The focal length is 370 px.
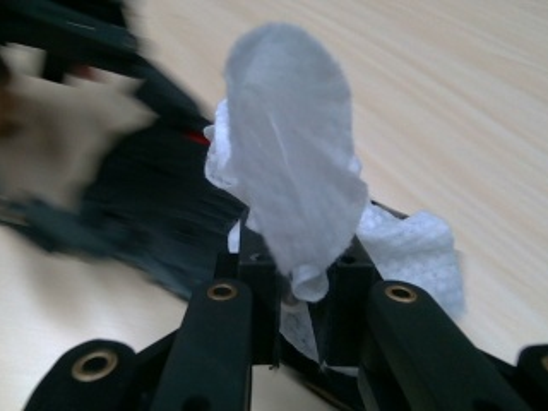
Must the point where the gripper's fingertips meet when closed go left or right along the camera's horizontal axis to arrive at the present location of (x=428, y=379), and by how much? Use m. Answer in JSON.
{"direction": "right", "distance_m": 0.019}

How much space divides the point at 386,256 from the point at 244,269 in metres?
0.047

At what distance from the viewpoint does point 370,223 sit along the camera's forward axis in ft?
0.345

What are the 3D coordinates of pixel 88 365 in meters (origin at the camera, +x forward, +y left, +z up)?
(0.055, 0.028, -0.025)

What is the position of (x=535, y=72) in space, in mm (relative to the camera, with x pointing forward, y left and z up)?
(242, -163, 83)

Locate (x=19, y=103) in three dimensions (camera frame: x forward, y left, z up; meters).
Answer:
(0.212, 0.153, 0.061)

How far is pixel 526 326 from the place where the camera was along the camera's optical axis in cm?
15.3

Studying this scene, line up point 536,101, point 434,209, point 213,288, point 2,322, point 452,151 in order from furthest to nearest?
point 536,101
point 452,151
point 434,209
point 2,322
point 213,288

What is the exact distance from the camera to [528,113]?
221 millimetres

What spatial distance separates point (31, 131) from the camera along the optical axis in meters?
0.202

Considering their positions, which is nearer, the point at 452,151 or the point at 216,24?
the point at 452,151

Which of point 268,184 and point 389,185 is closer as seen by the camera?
point 268,184

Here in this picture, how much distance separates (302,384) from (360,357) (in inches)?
2.48

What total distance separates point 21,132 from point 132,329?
0.450ft

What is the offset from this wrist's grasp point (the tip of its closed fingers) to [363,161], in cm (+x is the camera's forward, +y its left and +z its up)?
(8.5, -4.5, 3.1)

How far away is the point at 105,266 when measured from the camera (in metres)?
0.159

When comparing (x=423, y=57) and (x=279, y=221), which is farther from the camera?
(x=423, y=57)

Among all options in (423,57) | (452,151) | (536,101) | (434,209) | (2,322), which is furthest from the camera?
(423,57)

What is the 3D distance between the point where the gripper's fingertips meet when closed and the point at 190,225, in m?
0.063

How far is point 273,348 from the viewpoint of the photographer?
75mm

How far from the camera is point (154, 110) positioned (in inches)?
6.85

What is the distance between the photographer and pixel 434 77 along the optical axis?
9.32 inches

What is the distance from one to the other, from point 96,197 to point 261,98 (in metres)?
0.124

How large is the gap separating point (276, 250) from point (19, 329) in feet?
0.415

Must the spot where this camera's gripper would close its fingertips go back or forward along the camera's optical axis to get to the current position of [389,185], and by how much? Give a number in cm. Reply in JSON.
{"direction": "forward", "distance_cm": 7.6}

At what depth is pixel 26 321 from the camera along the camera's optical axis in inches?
5.70

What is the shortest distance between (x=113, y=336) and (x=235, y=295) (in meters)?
0.100
